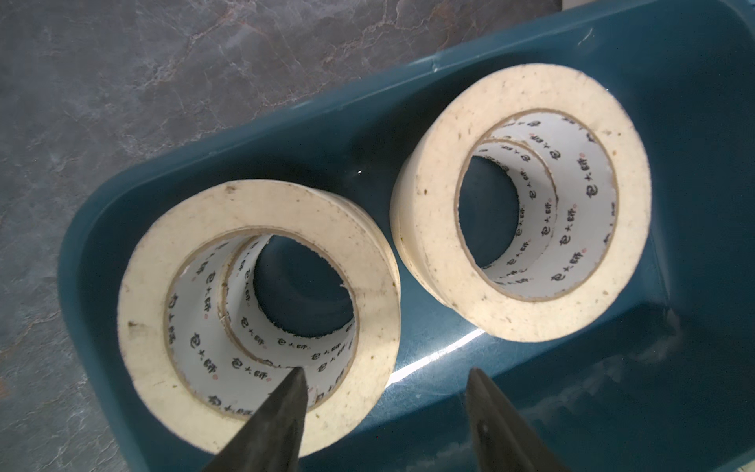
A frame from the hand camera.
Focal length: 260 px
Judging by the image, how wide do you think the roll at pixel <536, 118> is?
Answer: 11.6 cm
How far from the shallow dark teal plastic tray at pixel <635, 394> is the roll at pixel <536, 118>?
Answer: 20.4 cm
